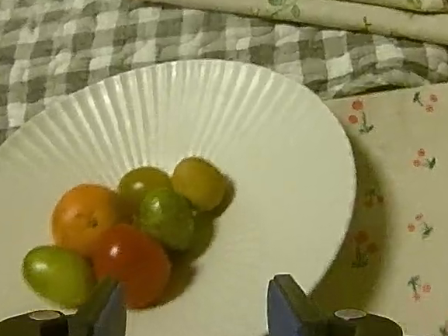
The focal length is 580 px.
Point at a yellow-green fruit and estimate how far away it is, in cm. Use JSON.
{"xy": [194, 176], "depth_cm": 29.1}
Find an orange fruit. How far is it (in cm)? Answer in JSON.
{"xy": [86, 211], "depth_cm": 27.9}
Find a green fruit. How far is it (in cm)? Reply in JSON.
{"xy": [60, 274], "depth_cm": 25.8}
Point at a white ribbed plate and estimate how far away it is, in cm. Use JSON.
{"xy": [284, 155], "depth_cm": 29.1}
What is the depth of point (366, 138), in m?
0.303
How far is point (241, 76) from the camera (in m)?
0.328
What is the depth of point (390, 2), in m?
0.332
